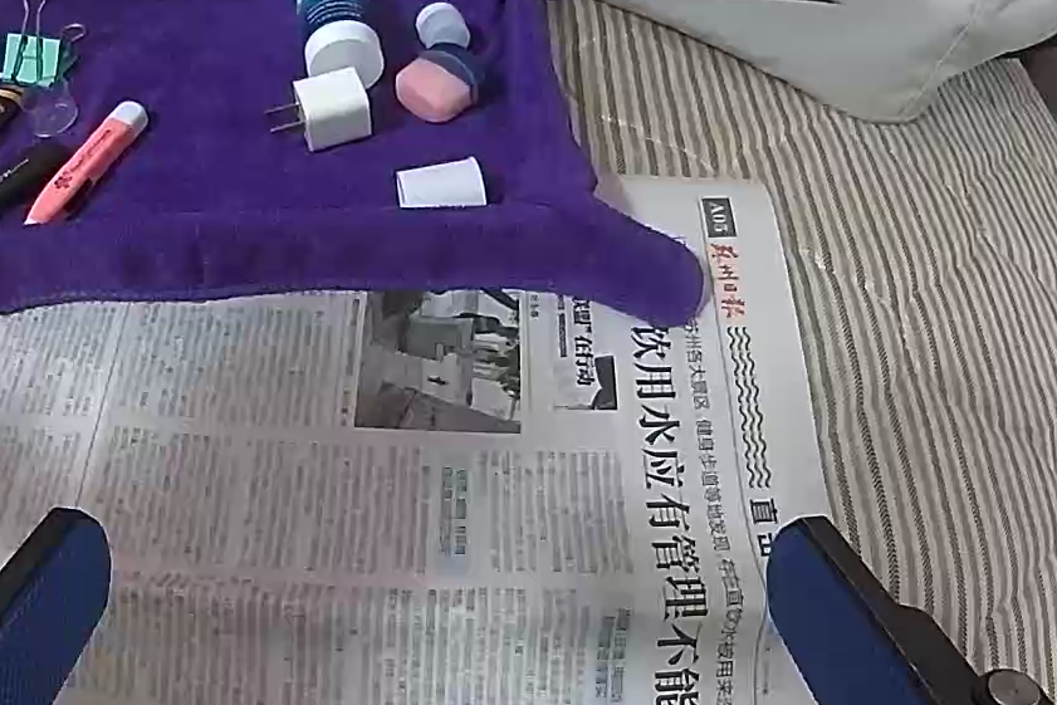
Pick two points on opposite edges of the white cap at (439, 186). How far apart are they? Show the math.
Real span ≈ 3.3 cm
Opposite edges: (398, 192), (484, 181)
Apparent span = √((484 − 398)² + (192 − 181)²) = 87 px
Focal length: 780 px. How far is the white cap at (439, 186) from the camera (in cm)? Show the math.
Depth = focal length × real span / apparent span = 780 × 3.3 / 87 = 29.6 cm
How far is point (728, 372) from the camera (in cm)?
28.6
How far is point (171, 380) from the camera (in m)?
0.283
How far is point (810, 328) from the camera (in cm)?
30.0
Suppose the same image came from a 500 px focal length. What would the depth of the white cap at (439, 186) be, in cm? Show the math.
Depth = focal length × real span / apparent span = 500 × 3.3 / 87 = 19.0 cm
